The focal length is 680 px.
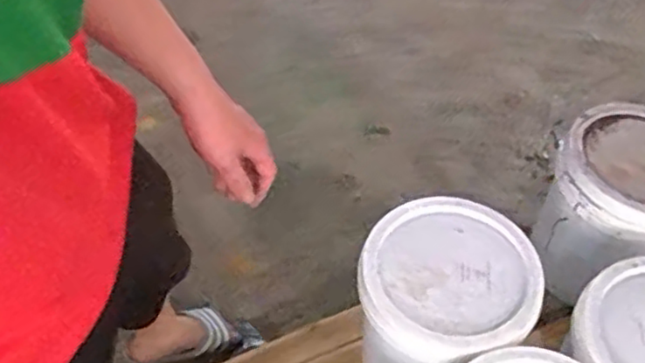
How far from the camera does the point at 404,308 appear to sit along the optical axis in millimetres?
1098

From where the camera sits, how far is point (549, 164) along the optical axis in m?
1.950

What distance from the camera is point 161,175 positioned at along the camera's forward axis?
2.875 feet

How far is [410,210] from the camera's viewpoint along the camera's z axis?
49.51 inches

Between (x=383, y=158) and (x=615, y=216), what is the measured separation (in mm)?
867

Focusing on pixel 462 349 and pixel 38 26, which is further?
pixel 462 349

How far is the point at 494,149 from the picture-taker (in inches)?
79.85

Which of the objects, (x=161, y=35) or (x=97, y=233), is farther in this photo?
(x=161, y=35)

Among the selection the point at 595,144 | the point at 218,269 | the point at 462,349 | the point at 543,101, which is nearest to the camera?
the point at 462,349

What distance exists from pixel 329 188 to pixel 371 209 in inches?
5.79

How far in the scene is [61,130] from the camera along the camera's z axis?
42.1 cm

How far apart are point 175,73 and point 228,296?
1.080 metres

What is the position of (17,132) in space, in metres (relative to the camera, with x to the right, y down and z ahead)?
(-0.163, -0.026, 0.376)

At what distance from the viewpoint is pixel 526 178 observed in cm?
195.5

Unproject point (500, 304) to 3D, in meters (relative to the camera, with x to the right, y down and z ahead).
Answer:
(0.294, 0.203, 1.106)

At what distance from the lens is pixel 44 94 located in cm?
39.2

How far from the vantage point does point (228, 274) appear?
66.41 inches

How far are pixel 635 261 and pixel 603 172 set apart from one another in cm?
20.3

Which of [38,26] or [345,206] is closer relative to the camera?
[38,26]

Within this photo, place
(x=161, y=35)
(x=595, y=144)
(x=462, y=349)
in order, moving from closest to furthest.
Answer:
(x=161, y=35), (x=462, y=349), (x=595, y=144)

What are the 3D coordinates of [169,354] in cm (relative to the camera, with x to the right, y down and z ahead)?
(-31.5, 36.0, 142.1)

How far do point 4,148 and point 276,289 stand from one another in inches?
53.22

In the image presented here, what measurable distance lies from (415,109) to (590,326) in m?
1.243
